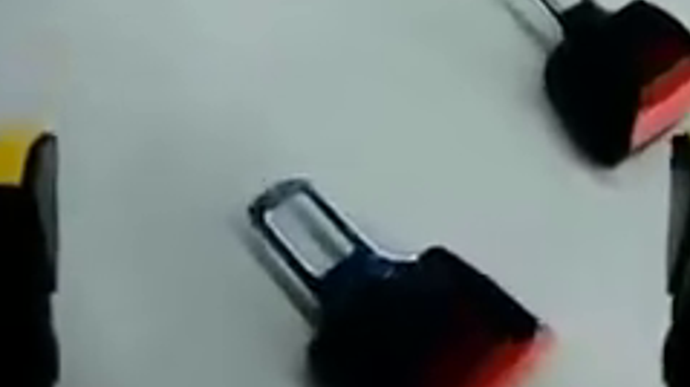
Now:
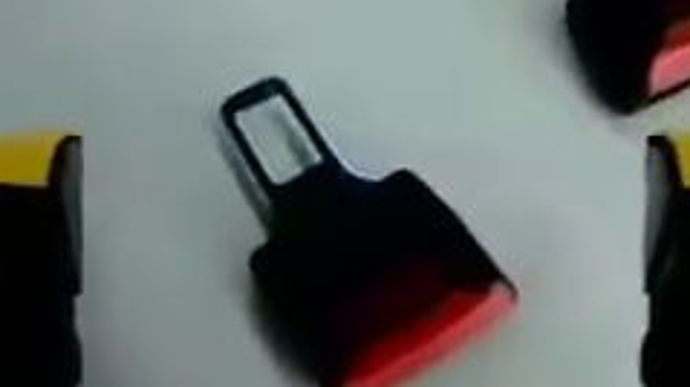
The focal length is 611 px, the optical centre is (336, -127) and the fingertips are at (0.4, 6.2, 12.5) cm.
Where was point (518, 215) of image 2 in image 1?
[533, 272]
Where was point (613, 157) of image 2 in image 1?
[604, 208]
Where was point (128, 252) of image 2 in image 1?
[180, 359]
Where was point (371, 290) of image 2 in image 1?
[430, 358]
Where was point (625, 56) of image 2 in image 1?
[606, 116]
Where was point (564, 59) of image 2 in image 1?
[548, 124]
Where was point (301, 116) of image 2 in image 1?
[327, 211]
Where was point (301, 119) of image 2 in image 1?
[327, 214]
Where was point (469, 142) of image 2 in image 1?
[479, 211]
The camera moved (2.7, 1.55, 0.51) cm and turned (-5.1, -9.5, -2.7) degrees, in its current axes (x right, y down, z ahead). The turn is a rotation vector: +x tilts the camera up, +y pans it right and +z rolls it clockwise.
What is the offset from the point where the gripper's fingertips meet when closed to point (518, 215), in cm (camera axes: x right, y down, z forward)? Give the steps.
Same point in image 1: (533, 272)
Lens distortion: too large to triangulate
Depth by eye ≈ 14.0 cm
Right of the camera ≈ 4.9 cm
Down from the camera ≈ 9.2 cm
Offset = (right, down, depth) - fingertips = (4.9, 9.2, 14.0) - (0.4, 6.2, 12.5) = (4.5, 3.0, 1.5) cm
Would closing now pinch that exact spot? no
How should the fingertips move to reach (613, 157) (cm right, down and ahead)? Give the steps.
Same point in image 1: (604, 208)
Lens distortion: too large to triangulate
Depth by eye ≈ 14.9 cm
Right of the camera ≈ 8.0 cm
Down from the camera ≈ 8.2 cm
Offset = (right, down, depth) - fingertips = (8.0, 8.2, 14.9) - (0.4, 6.2, 12.5) = (7.6, 2.0, 2.4) cm
Would closing now pinch that exact spot? no
